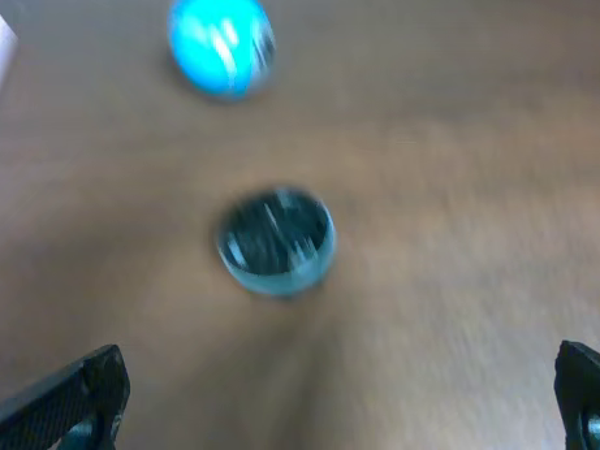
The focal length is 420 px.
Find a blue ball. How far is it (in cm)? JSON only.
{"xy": [221, 40], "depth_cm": 22.7}
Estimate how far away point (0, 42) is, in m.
0.29
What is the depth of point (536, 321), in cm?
19.0
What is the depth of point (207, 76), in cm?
24.1
